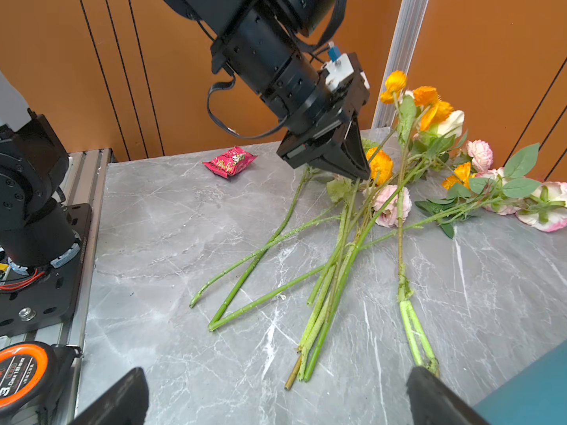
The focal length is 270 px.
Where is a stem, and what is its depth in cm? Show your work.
Pixel: (269, 296)
Opposite edges: (208, 328), (324, 266)
Apparent span = √((324 - 208)² + (328 - 266)²) = 132 px
Actual span ≈ 14.7 cm
Distance from the camera = focal length · actual span / apparent span = 270 · 14.7 / 132 = 30.1 cm
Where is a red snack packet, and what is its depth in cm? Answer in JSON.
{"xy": [235, 160], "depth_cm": 49.8}
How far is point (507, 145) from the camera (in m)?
0.538
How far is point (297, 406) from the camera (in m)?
0.219
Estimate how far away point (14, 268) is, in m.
0.294
